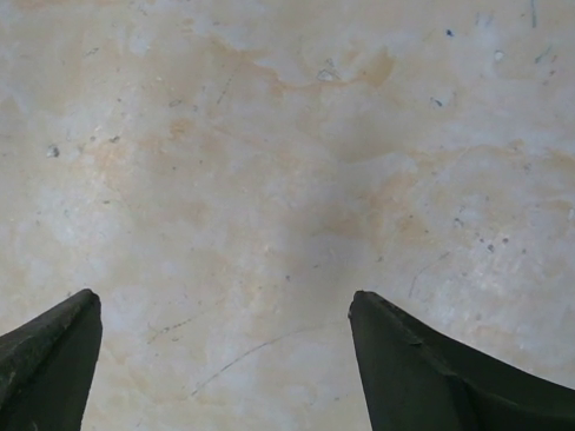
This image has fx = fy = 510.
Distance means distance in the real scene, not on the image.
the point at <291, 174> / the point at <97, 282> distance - 0.14 m
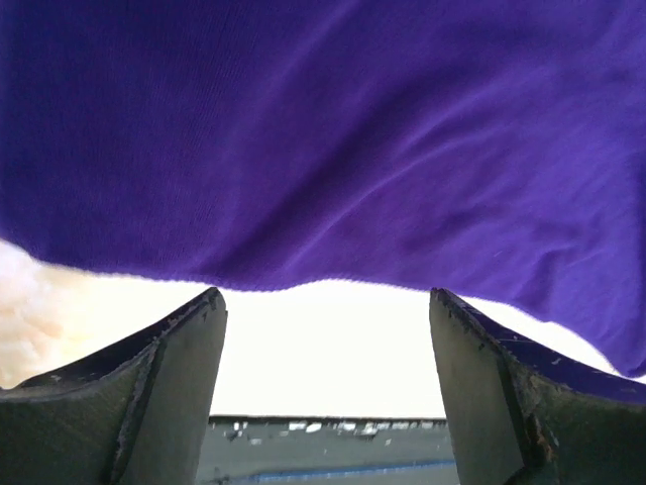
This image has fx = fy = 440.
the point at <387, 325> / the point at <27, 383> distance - 0.23 m
